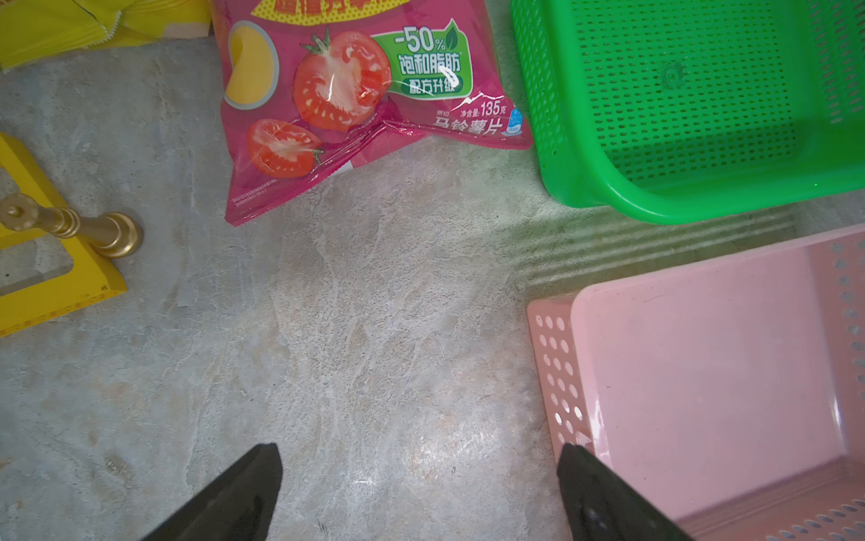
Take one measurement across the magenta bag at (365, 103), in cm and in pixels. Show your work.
Physical span: about 16.4 cm
Opposite edges: (221, 112), (504, 95)
Span in pixels = sqrt((504 - 221)^2 + (112 - 95)^2) = 284 px
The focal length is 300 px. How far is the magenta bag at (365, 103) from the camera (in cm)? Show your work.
Depth = focal length * physical span / span in pixels = 300 * 16.4 / 284 = 17.3 cm
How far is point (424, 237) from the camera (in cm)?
25.2
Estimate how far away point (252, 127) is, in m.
0.167
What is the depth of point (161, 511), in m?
0.216
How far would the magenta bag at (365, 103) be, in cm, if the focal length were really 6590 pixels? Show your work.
Depth = focal length * physical span / span in pixels = 6590 * 16.4 / 284 = 380.5 cm
